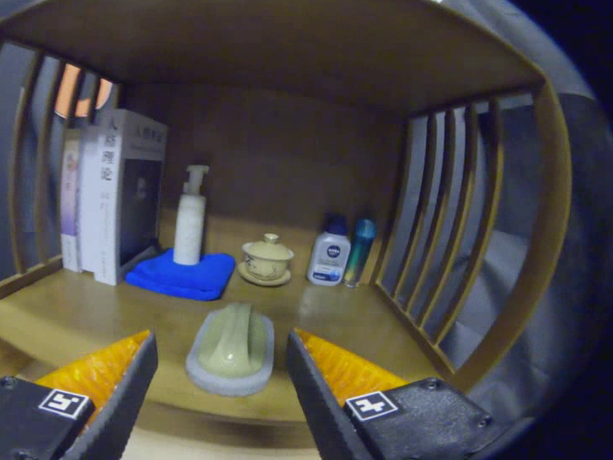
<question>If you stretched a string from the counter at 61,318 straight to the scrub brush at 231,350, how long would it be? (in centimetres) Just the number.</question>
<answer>19.9</answer>
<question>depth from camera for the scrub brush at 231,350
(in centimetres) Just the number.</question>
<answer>18.6</answer>
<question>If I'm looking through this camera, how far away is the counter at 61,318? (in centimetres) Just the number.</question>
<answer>18.4</answer>
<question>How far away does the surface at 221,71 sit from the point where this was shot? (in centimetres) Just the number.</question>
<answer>32.1</answer>
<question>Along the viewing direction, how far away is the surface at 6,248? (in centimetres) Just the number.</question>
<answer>49.8</answer>
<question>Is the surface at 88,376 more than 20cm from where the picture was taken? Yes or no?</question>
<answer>no</answer>
